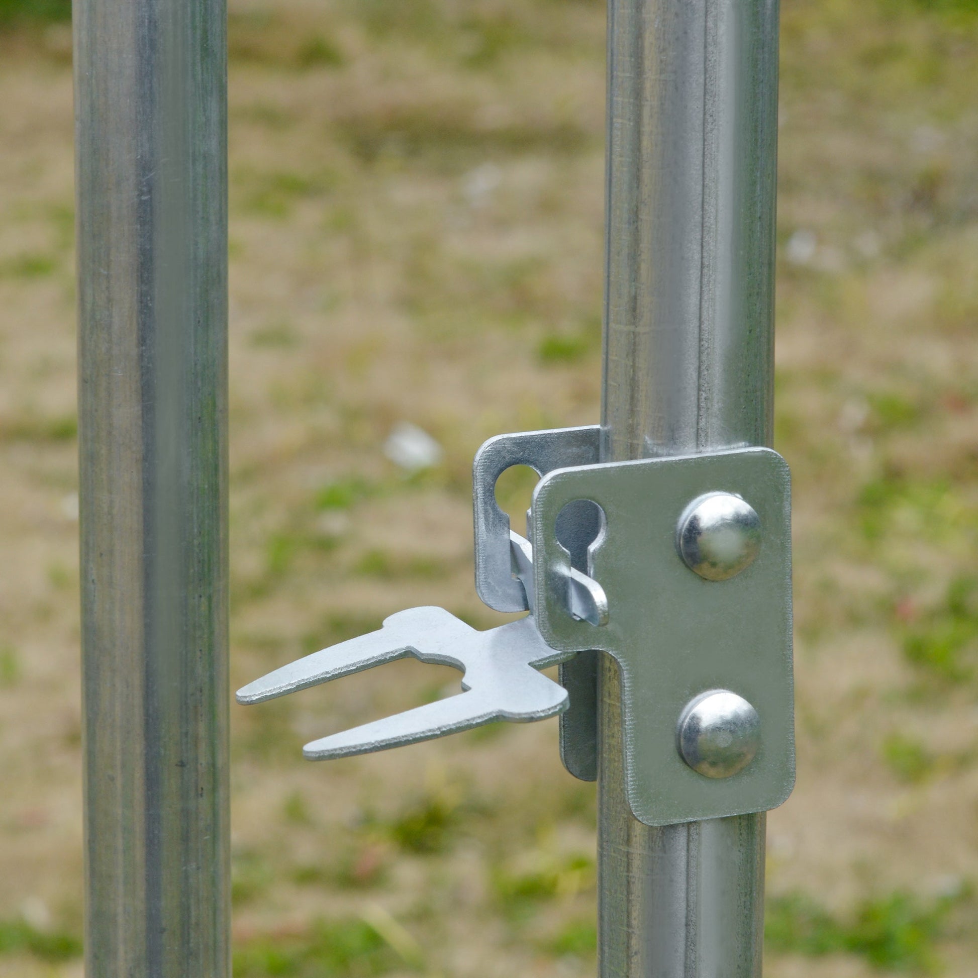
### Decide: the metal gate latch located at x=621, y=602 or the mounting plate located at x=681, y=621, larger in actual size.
the metal gate latch

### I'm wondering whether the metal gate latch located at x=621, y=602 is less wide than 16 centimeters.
yes

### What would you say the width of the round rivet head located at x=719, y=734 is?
~1.7 centimeters

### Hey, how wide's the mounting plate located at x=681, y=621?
~4.7 centimeters

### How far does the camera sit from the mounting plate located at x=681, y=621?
~41.5 centimeters

